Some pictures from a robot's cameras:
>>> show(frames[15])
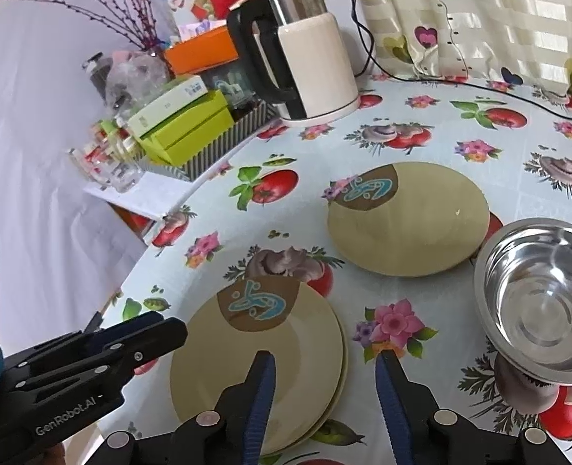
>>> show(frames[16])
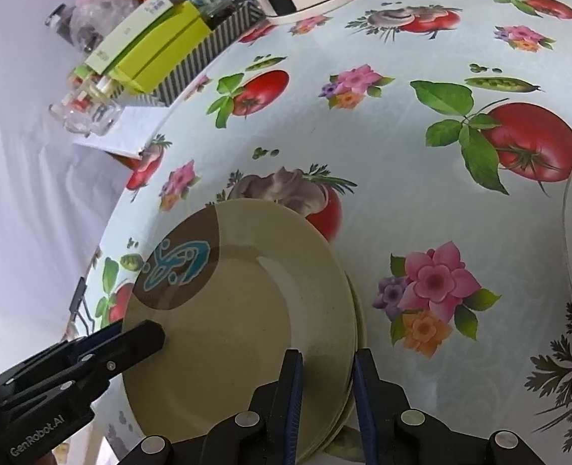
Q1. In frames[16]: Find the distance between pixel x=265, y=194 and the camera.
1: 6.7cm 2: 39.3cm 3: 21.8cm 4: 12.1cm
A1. 3

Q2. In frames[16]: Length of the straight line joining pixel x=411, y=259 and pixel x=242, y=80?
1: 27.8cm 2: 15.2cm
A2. 1

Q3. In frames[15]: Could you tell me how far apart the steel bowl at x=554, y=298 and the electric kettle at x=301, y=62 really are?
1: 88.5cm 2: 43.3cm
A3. 2

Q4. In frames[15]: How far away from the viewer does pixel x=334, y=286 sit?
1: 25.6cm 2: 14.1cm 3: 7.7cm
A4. 1

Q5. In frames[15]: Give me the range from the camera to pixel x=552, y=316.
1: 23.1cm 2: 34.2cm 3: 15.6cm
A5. 3

